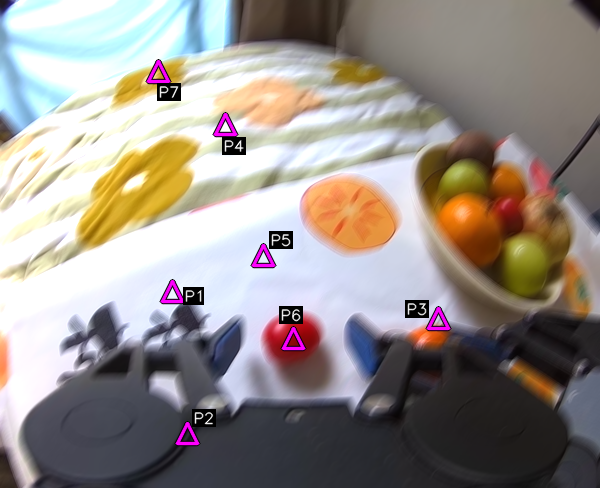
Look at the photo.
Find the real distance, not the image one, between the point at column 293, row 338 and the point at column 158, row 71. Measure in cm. Straight line: 103.2 cm.
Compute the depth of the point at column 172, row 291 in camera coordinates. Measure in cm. Depth: 18.7 cm.
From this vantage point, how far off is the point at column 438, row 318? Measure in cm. The camera is 19.0 cm from the point at column 438, row 318.
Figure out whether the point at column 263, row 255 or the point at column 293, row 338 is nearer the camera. That's the point at column 293, row 338.
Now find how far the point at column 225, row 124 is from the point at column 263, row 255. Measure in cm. About 50.4 cm, straight-line.
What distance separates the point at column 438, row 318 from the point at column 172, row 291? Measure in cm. The distance is about 19.9 cm.
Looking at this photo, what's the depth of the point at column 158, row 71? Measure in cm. Close to 72.9 cm.
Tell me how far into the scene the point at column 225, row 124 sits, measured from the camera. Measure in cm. Its depth is about 58.0 cm.
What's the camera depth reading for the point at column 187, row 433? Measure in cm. Estimated at 5.1 cm.
